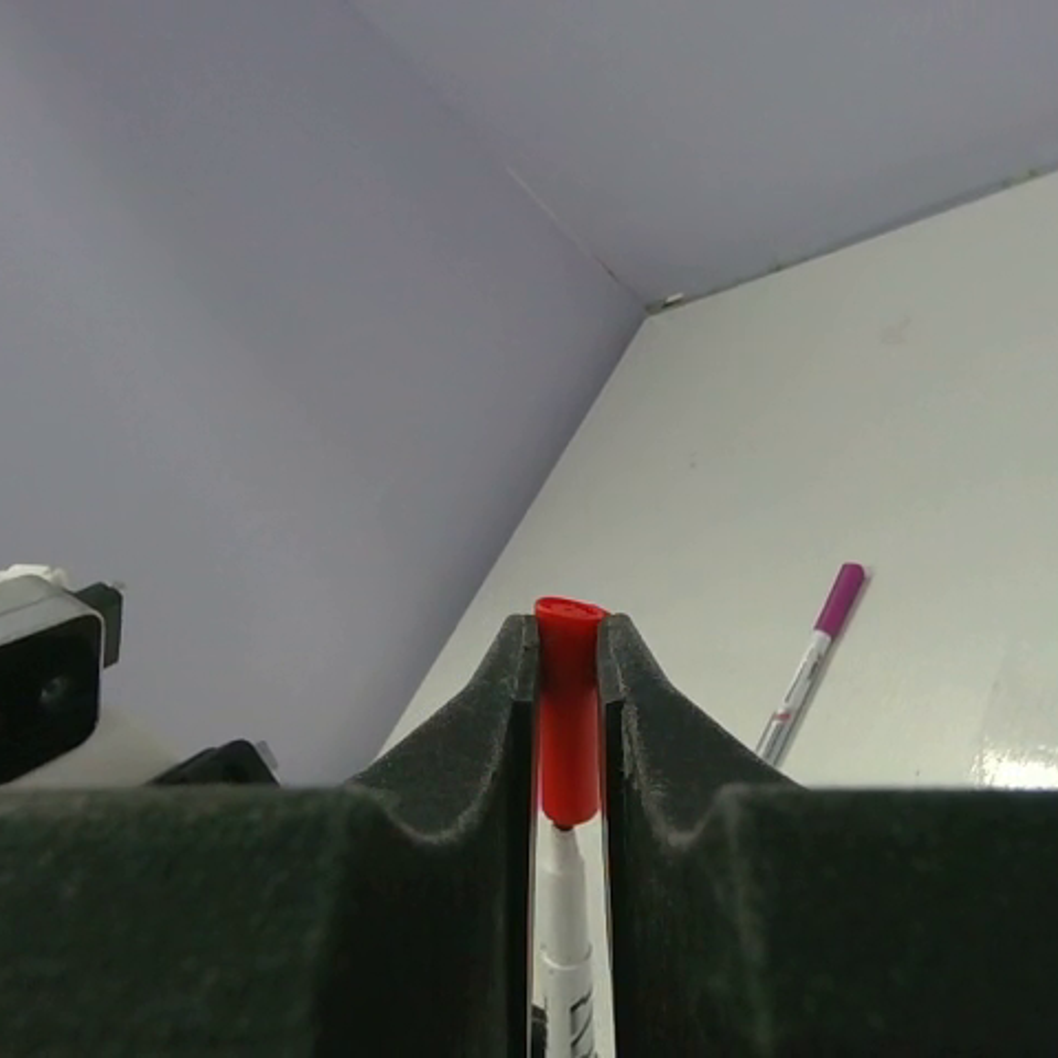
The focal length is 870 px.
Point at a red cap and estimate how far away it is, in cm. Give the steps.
Pixel: (569, 717)
Edge pixels: (569, 600), (569, 825)
Apparent size = 825 − 600 = 225 px
Actual size ≈ 4.1 cm
Distance from the camera = focal length × actual size / apparent size = 870 × 4.1 / 225 = 15.9 cm
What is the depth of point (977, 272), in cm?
54.3
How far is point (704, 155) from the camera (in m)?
0.742
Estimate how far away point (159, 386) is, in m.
0.710
